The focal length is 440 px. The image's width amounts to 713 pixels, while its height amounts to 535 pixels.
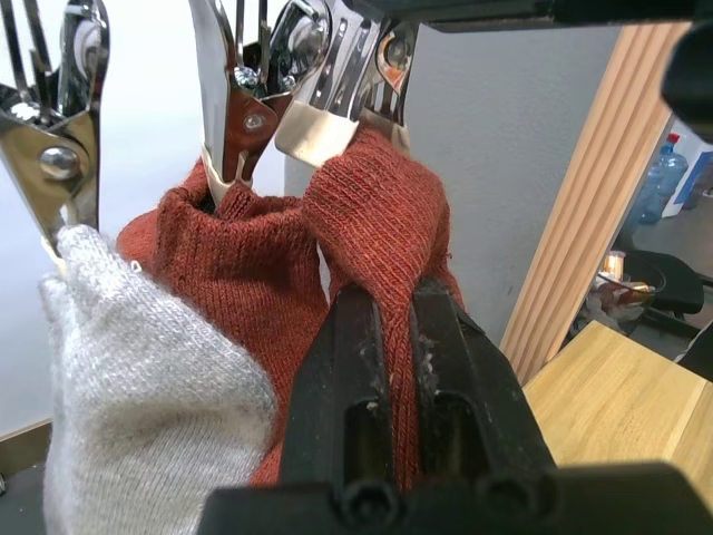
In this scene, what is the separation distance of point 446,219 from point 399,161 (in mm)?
18

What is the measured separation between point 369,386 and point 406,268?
25mm

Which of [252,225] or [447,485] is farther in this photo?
[252,225]

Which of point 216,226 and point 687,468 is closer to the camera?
point 216,226

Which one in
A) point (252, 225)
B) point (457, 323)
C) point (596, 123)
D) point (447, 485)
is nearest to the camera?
point (447, 485)

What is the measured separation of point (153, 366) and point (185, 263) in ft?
0.084

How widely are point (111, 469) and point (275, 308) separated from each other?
46 millimetres

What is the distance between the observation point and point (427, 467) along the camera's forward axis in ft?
0.216

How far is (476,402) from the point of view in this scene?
6.2 cm

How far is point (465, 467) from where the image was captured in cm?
6.1

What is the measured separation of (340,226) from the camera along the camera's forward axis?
0.083 metres

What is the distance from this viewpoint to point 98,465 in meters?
0.086

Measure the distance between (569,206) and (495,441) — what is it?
0.339m

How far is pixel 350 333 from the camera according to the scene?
72mm

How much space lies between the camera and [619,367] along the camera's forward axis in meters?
0.414

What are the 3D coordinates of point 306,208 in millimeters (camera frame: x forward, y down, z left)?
(86, -11, 11)

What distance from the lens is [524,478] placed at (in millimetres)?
49

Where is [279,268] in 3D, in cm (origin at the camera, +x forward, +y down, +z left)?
(10.7, 0.1, 2.1)

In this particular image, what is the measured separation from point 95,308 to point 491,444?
7.7 centimetres

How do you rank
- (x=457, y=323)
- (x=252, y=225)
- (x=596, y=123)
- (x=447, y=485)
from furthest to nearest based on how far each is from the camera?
(x=596, y=123) > (x=252, y=225) > (x=457, y=323) > (x=447, y=485)

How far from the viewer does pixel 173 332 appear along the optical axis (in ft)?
0.270

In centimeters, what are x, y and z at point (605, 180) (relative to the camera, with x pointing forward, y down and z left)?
(33.2, -6.4, -18.4)

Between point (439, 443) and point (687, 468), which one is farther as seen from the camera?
point (687, 468)
